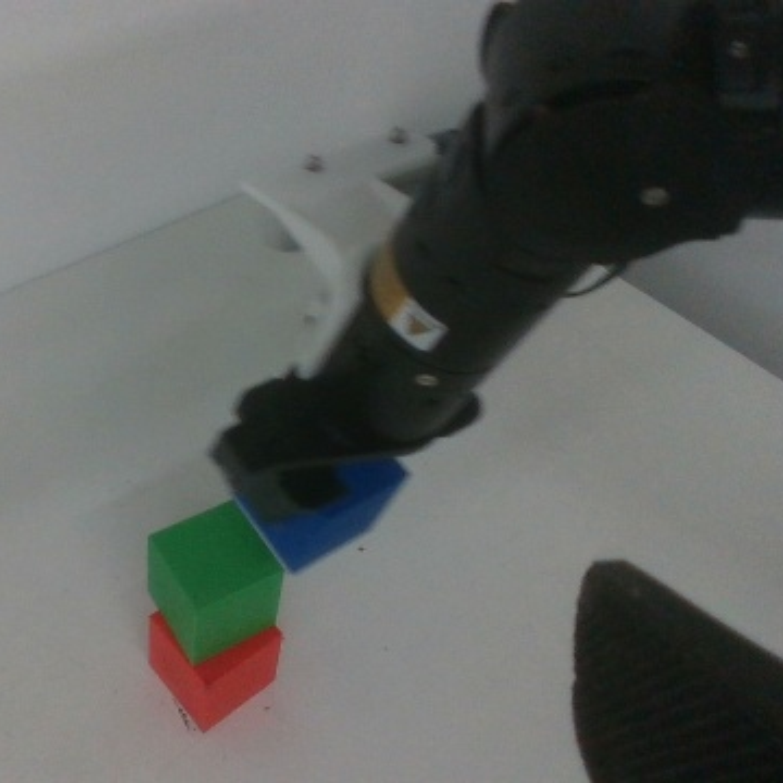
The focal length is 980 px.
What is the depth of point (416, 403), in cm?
32.8
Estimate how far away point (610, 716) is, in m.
0.109
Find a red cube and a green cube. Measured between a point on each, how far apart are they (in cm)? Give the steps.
Red cube: pixel (214, 686), depth ≈ 49.5 cm
Green cube: pixel (214, 566), depth ≈ 47.4 cm
Gap across the image ≈ 6.4 cm
Depth gap = 49.5 − 47.4 = 2.1 cm
Total distance = √(gap across the image² + depth gap²) = √(6.4² + 2.1²) = 6.7 cm
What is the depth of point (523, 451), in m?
0.669
